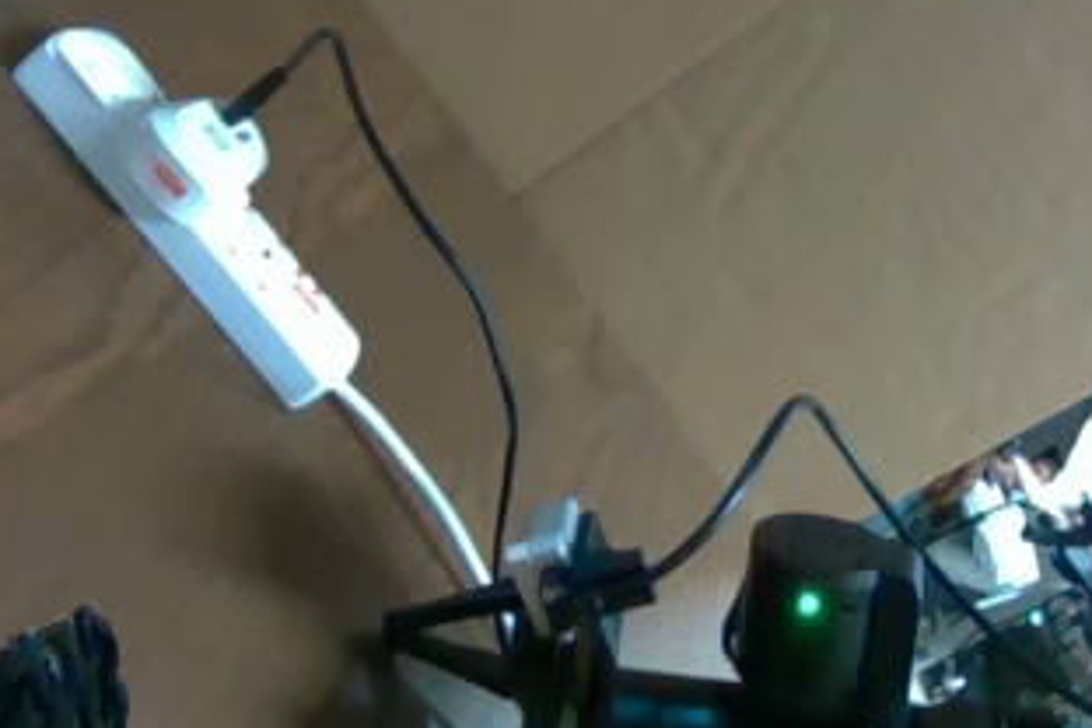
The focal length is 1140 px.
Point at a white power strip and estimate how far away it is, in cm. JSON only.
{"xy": [180, 162], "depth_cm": 51.1}
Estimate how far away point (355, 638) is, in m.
0.510
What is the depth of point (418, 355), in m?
0.697
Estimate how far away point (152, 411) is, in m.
0.480
